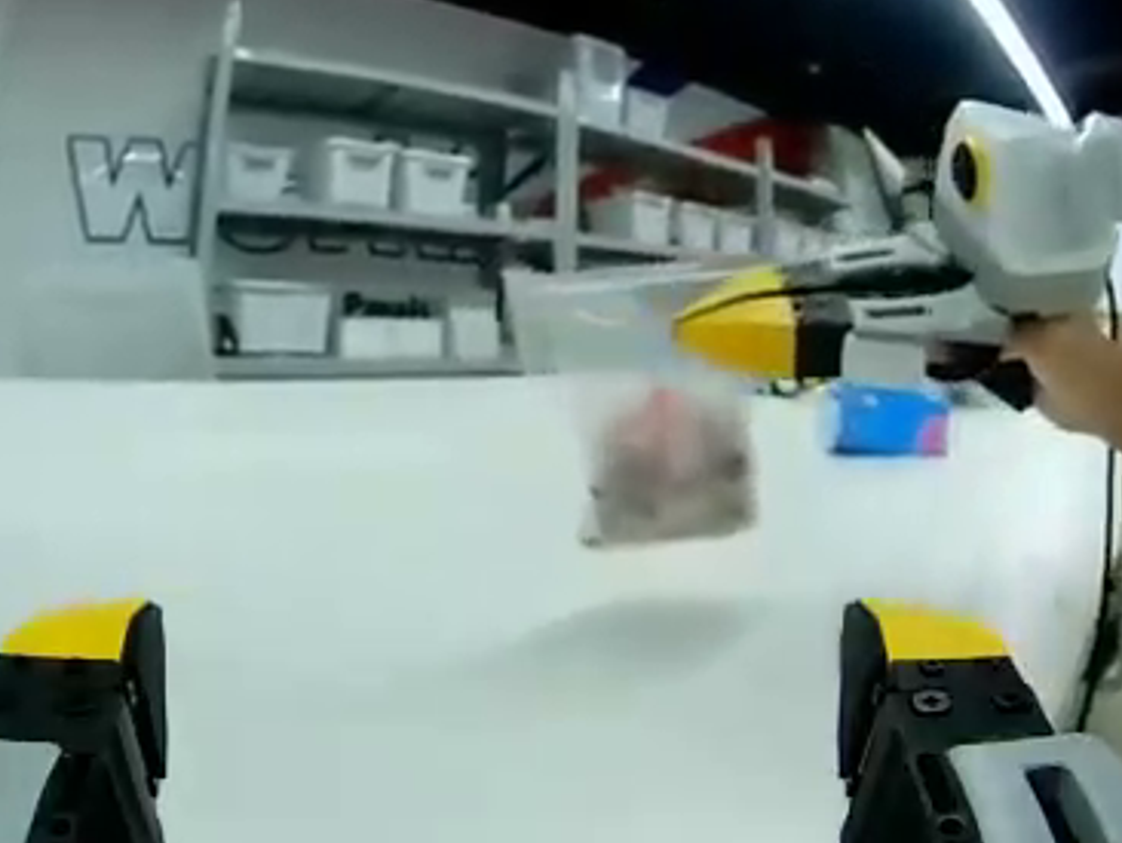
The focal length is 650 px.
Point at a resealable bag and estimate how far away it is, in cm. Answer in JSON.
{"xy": [648, 415], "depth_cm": 26.1}
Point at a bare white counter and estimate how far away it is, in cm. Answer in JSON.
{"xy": [427, 605], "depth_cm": 26.8}
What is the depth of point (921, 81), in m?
4.08
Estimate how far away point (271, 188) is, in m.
2.49
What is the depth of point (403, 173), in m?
2.62
